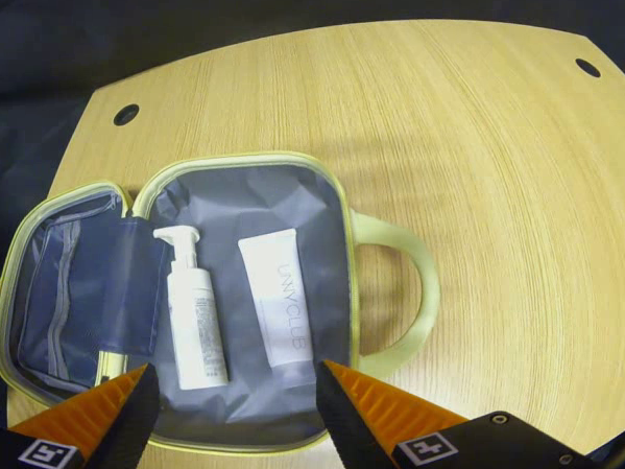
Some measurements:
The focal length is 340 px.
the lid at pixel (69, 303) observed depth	30.1 cm
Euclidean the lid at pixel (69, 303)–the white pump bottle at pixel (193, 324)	17.2 cm
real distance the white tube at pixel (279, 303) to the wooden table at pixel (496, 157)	31.1 cm
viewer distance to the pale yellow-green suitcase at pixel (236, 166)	31.5 cm
